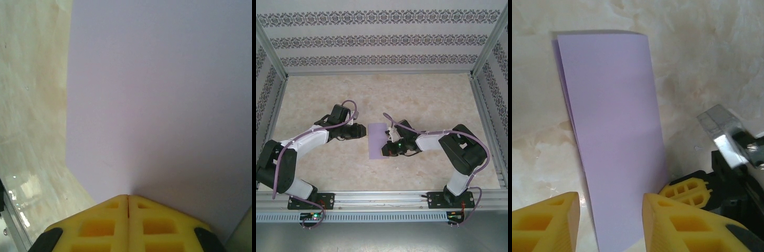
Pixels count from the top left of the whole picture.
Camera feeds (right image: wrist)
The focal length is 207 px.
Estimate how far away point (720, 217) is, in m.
0.070
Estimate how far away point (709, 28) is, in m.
0.259
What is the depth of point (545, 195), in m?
0.152
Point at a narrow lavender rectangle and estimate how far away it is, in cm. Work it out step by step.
Position in the image: (612, 126)
Endpoints: (598, 33), (640, 238)
Size in pixels = sqrt((640 - 598)^2 + (238 - 33)^2) = 209 px
Physical size: about 19.9 cm
Distance = focal length * physical size / size in pixels = 207 * 19.9 / 209 = 19.7 cm
